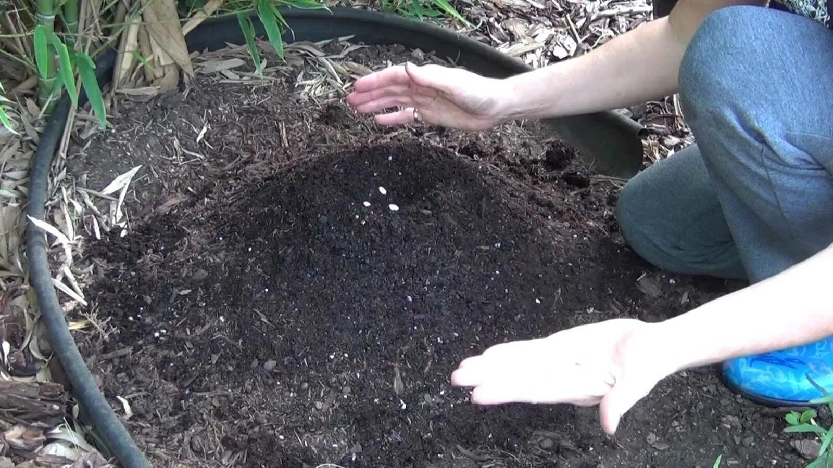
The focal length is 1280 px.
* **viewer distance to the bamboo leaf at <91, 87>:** 150 cm
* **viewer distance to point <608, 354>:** 119 cm
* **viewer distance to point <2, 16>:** 156 cm
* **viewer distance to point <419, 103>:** 159 cm
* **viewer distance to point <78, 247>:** 154 cm
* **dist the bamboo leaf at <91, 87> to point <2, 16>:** 17 cm
